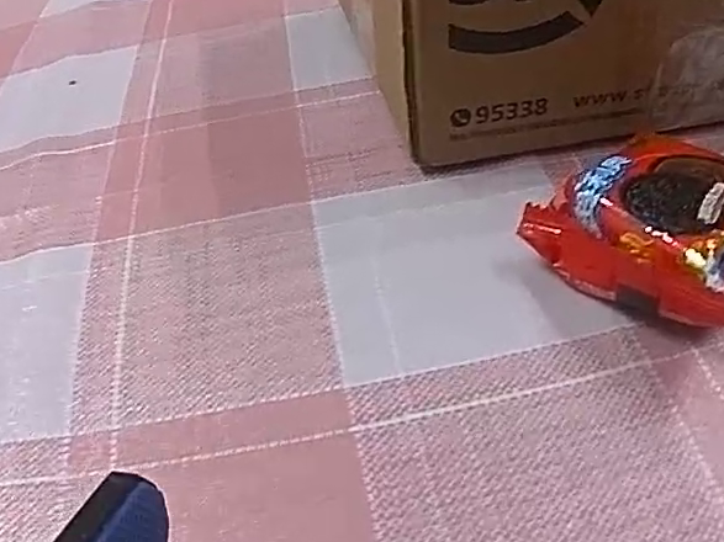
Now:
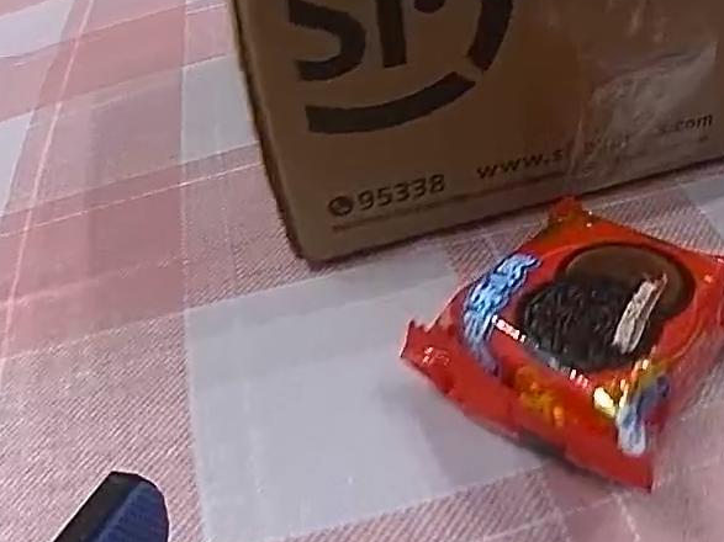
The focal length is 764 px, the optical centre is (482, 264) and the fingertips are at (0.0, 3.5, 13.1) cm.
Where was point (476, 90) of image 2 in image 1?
[583, 29]
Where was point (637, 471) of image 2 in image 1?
[719, 313]
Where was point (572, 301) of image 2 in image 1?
[663, 189]
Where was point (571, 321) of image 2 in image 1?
[663, 202]
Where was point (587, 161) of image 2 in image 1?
[661, 103]
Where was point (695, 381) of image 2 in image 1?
out of view
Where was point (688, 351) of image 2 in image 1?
out of view
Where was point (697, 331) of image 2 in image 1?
out of view
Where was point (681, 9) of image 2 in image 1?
out of view
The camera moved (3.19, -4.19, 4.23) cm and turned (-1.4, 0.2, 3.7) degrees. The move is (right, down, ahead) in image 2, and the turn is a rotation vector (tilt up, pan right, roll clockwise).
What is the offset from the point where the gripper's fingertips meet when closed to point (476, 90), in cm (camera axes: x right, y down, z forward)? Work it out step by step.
In image 1: (583, 29)
Lens distortion: small
Corrected for the turn = (583, 29) rotated by (1.4, -0.2, -3.7) degrees = (565, 3)
Parallax in x = 565 − 476 = 89 px
Pixels from centre = 565 − 482 = 83 px
Depth = (focal length × move right − pixels from centre × move ahead) ÷ parallax = (764 × 3.19 − 83 × 4.23) ÷ 89 = (2437.16 − 351.09) ÷ 89 = 2086.07 ÷ 89 = 23.4 cm
Right of the camera = (x − centre x) × depth ÷ focal length = (476 − 482) × 23.4 ÷ 764 = -0.2 cm
Down from the camera = (y − centre y) × depth ÷ focal length = (90 − 264) × 23.4 ÷ 764 = -5.3 cm
Offset = (right, down, depth) − fingertips = (-0.2, -5.3, 23.4) − (0.0, 3.5, 13.1) = (-0.2, -8.8, 10.3) cm
Between the fingers? no
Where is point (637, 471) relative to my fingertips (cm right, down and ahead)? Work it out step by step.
In image 1: (719, 313)
Lens distortion: small
Corrected for the turn = (719, 313) rotated by (1.4, -0.2, -3.7) degrees = (718, 279)
Parallax in y = 279 − 471 = -192 px
Pixels from centre = 279 − 264 = 15 px
Depth = (focal length × move down − pixels from centre × move ahead) ÷ parallax = (764 × (-4.19) − 15 × 4.23) ÷ (-192) = (-3201.16 − 63.45) ÷ (-192) = -3264.61 ÷ (-192) = 17.0 cm
Right of the camera ≈ 3.6 cm
Down from the camera ≈ 4.8 cm
Offset = (right, down, depth) − fingertips = (3.6, 4.8, 17.0) − (0.0, 3.5, 13.1) = (3.6, 1.3, 3.9) cm
Between the fingers? no
